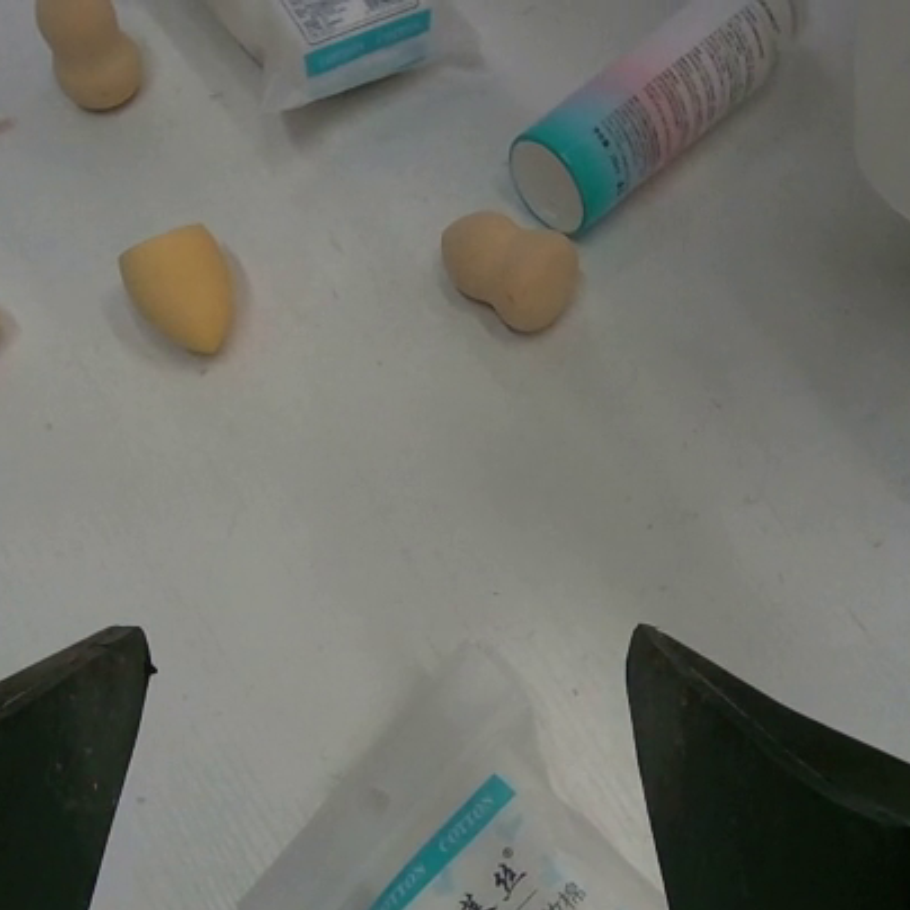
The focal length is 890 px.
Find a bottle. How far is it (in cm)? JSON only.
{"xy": [654, 102], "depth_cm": 33.6}
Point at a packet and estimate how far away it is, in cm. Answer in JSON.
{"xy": [314, 46], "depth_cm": 35.3}
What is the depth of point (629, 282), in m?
0.359
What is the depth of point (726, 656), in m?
0.308
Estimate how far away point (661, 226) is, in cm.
36.6
